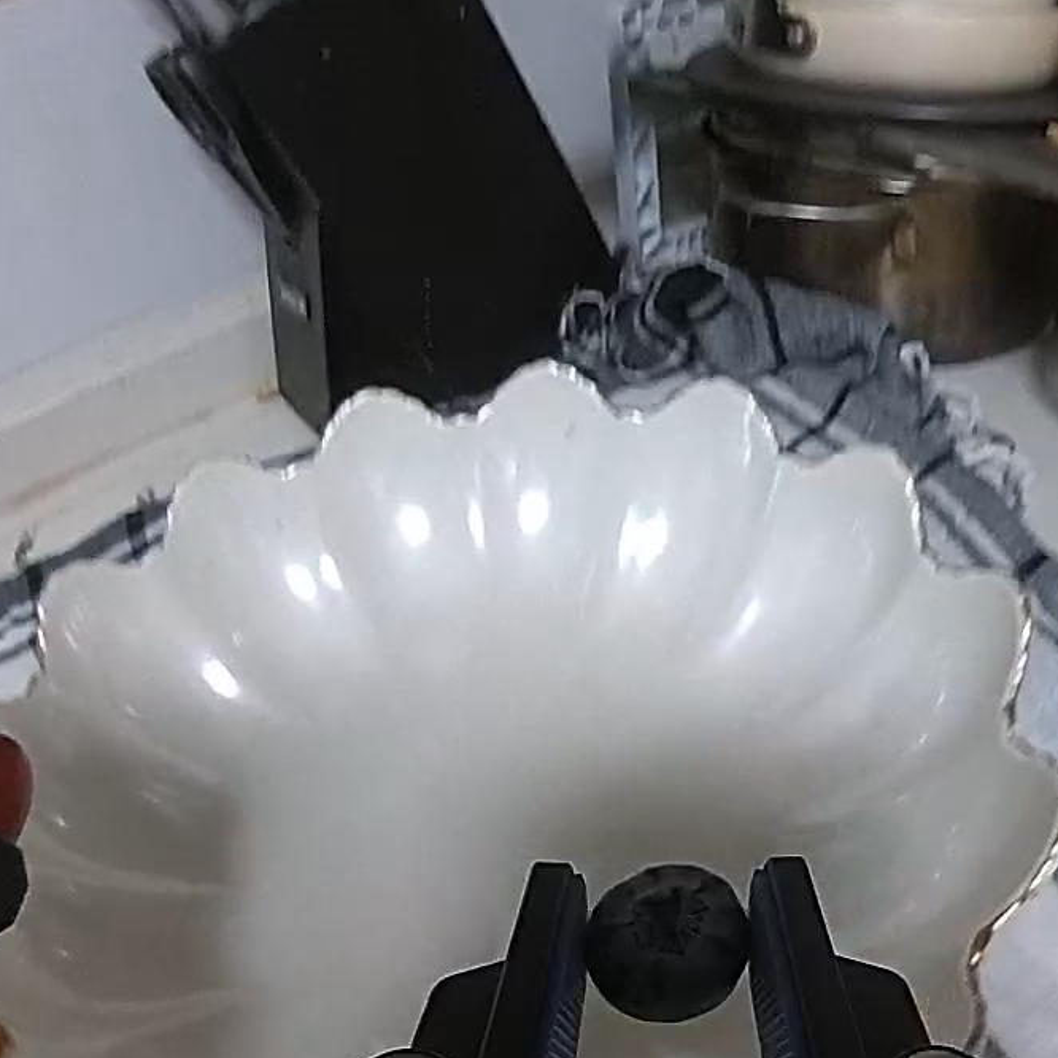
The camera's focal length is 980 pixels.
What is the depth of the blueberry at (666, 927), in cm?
12.6
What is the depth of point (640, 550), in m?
0.321
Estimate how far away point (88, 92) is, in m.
0.354
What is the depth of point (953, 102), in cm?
36.8
